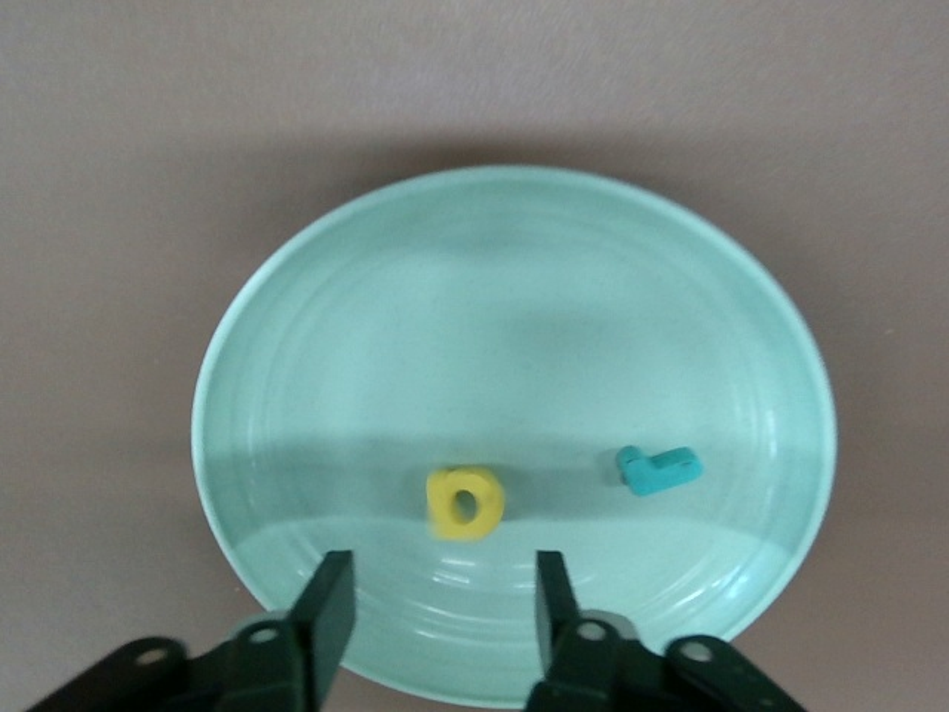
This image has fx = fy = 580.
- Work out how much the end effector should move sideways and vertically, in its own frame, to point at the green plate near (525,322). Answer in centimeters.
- right 2.5 centimeters and up 7.3 centimeters
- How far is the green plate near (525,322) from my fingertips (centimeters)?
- 8.0 centimeters
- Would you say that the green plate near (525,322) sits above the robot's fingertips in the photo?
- yes
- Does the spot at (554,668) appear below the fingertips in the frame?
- yes
